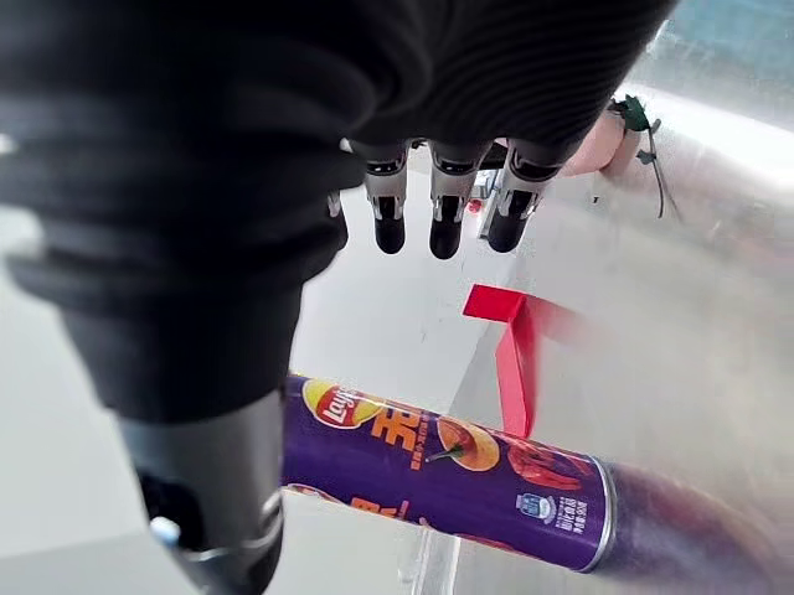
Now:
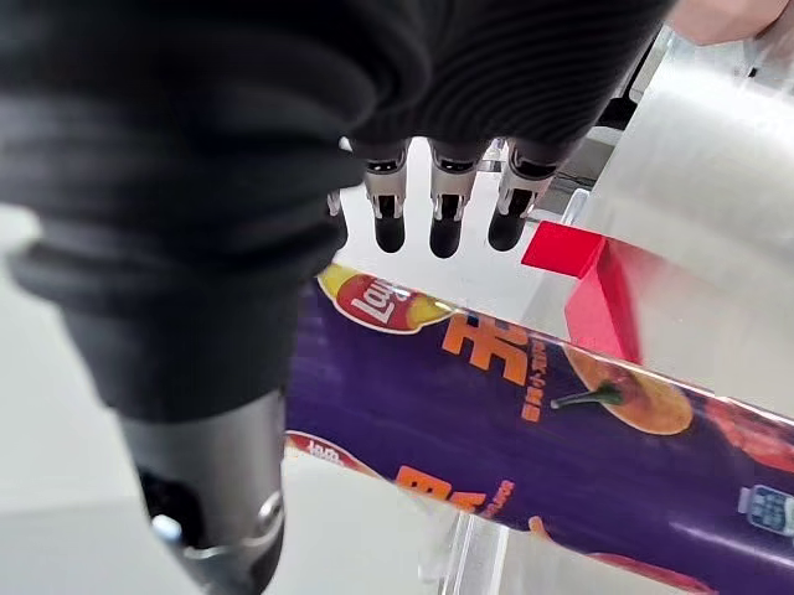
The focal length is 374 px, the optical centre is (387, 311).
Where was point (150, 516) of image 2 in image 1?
on the gripper
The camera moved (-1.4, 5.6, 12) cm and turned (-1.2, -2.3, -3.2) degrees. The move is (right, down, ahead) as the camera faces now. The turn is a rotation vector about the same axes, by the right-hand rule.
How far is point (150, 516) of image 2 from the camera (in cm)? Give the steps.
Same point in image 1: it moves with the camera, so can't triangulate
Depth by eye: about 6.5 cm
